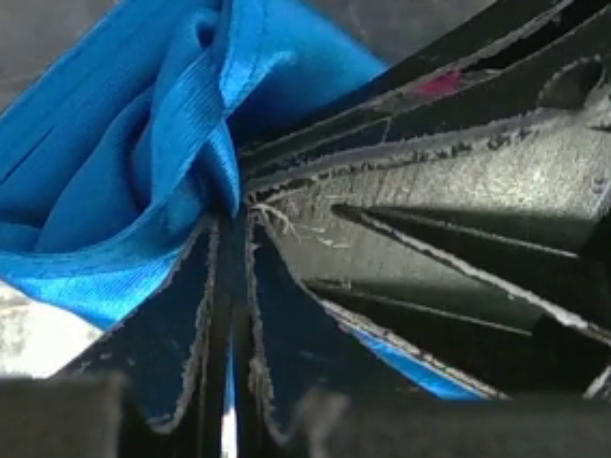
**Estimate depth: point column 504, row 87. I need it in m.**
Roughly 0.123 metres from the viewpoint.

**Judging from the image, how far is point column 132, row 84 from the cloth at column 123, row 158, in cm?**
I'd say 1.2 centimetres.

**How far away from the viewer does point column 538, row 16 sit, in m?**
About 0.128 metres.

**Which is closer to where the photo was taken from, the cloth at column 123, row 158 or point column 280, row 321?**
Closer: point column 280, row 321

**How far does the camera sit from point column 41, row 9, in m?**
Roughly 0.134 metres.

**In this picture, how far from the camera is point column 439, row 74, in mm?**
Roughly 135 millimetres.

